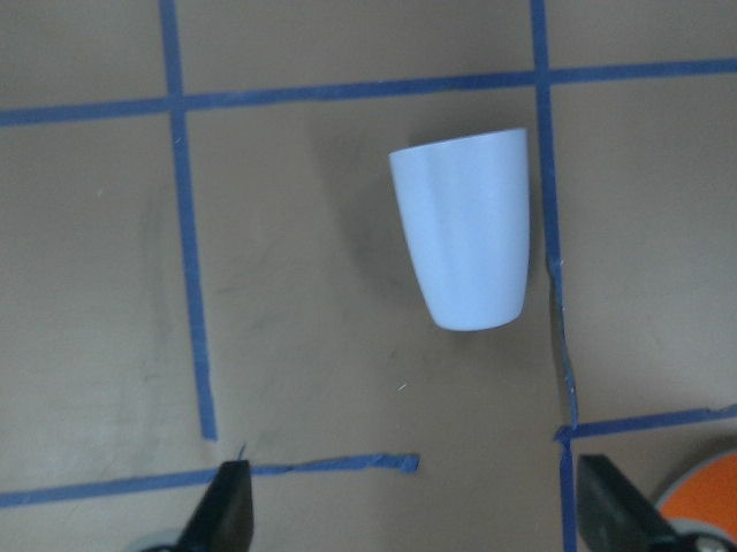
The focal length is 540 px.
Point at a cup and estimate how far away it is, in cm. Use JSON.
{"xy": [462, 189], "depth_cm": 28.2}
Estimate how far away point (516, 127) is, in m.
0.35
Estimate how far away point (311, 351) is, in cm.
35.1
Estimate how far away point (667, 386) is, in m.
0.37
